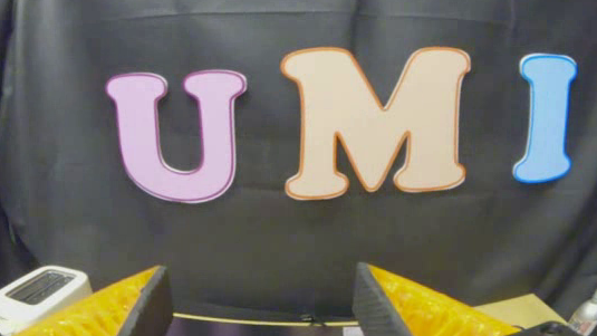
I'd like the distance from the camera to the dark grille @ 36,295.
49 centimetres
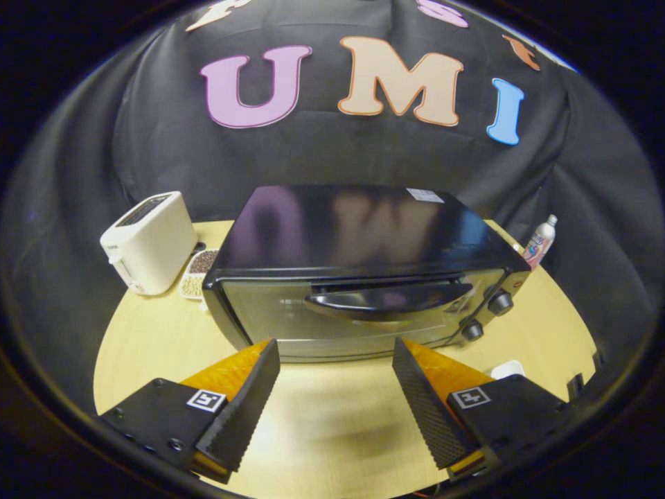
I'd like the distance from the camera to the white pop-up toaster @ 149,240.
32 centimetres
